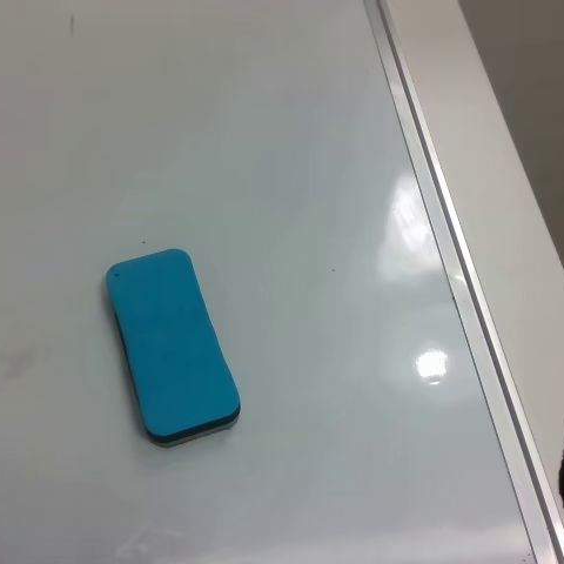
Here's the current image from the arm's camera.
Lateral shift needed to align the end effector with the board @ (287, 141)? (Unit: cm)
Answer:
Right: 2.5 cm
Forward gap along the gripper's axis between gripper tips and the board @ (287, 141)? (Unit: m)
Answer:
0.414 m
